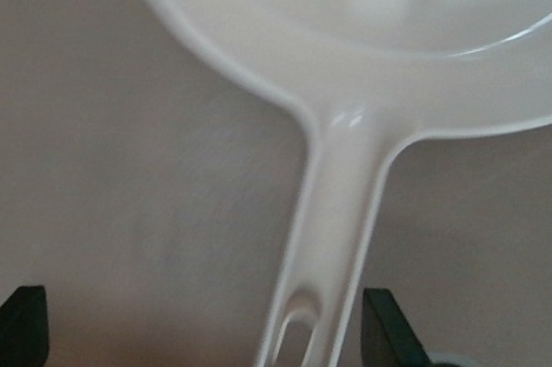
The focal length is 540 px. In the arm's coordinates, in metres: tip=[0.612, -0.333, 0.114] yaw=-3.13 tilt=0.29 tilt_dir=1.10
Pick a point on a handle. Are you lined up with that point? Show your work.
Handle: pixel (355, 146)
Where the gripper would land: (249, 161)
Gap right in the image ~ 0.052 m
Gap up in the image ~ 0.013 m
Image right, in the arm's axes = (cos(yaw), sin(yaw)) = (cos(-3.13), sin(-3.13)) = (-1.000, -0.012)
Image up, in the arm's axes = (-sin(yaw), cos(yaw)) = (0.012, -1.000)
Move = gap right * image right + gap up * image up = 0.052 * (-1.000, -0.012) + 0.013 * (0.012, -1.000) = (-0.052, -0.014) m
Target = tip + move = (0.612, -0.333) + (-0.052, -0.014) = (0.560, -0.347) m
Length of the move = sqrt((-0.052)**2 + (-0.014)**2) = 0.054 m
Lined up (within 0.02 m)? 0.054 >= 0.02, so no
